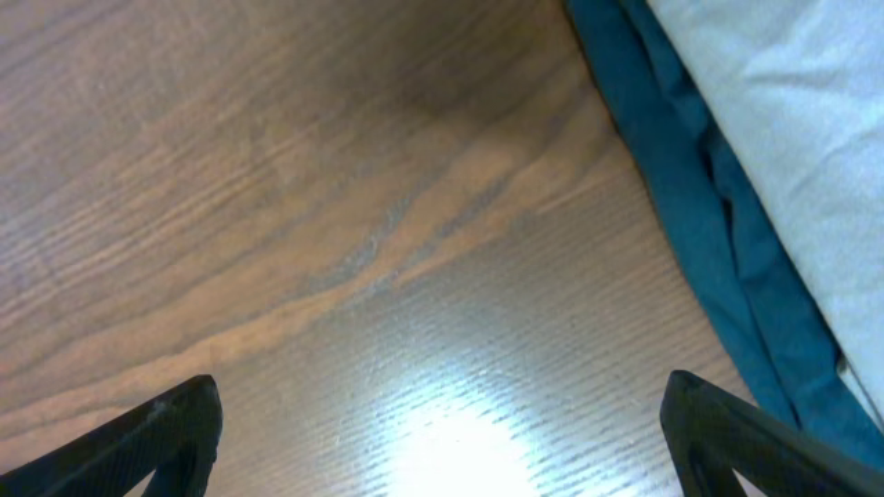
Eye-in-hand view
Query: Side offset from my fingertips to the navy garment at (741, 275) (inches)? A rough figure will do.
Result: I'd say 5 inches to the right.
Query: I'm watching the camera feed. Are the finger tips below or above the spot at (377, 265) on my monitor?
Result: The finger tips appear below the spot at (377, 265) in the image.
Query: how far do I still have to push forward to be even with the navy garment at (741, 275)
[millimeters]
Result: About 100 millimeters, forward only.
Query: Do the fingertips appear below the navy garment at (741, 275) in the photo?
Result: Yes.
